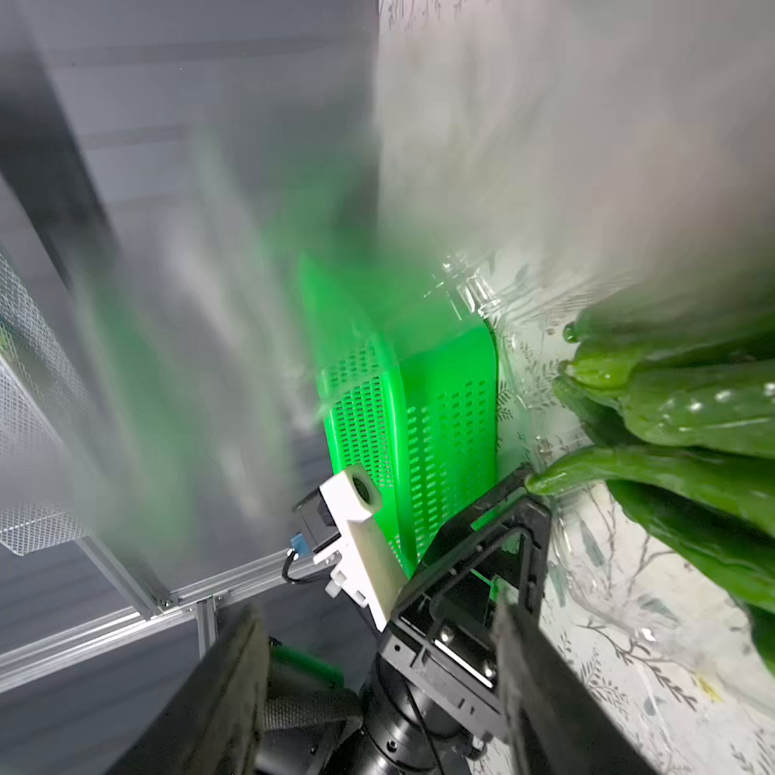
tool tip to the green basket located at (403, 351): 200 millimeters
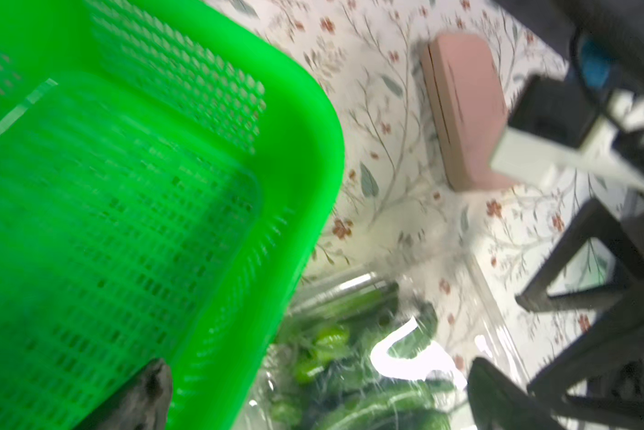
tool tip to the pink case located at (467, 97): 295 millimeters
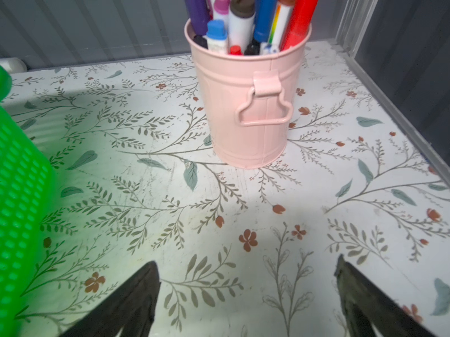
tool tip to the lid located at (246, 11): 144 millimeters
